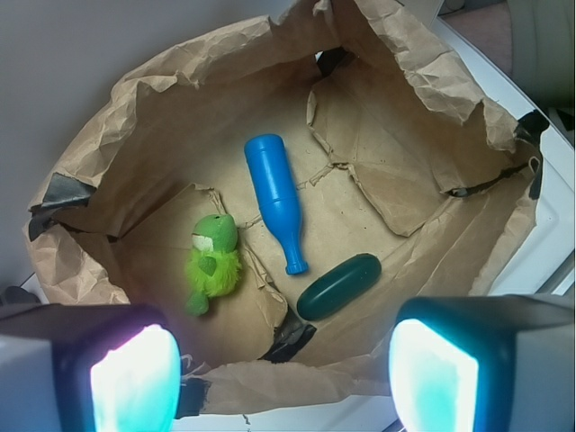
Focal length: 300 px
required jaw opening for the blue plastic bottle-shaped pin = 3 cm.
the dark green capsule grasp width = 3 cm.
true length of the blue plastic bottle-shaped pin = 11 cm.
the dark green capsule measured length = 7 cm.
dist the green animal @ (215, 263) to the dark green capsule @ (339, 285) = 9 cm.
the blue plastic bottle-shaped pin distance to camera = 23 cm.
